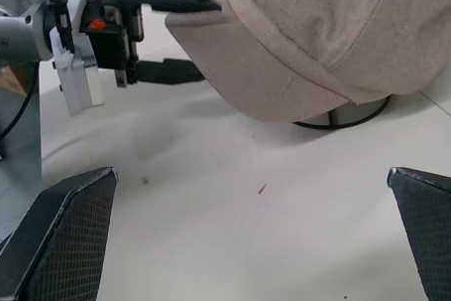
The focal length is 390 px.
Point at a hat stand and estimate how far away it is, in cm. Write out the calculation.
Pixel: (350, 115)
Edge pixels: (306, 127), (389, 104)
Size in pixels = √((389 - 306)² + (127 - 104)²) = 86 px
Real size ≈ 8.1 cm
Distance from the camera = focal length · real size / size in pixels = 390 · 8.1 / 86 = 36.7 cm
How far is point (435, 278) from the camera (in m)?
0.082
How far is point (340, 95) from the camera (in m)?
0.313
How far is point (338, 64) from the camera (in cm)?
28.6
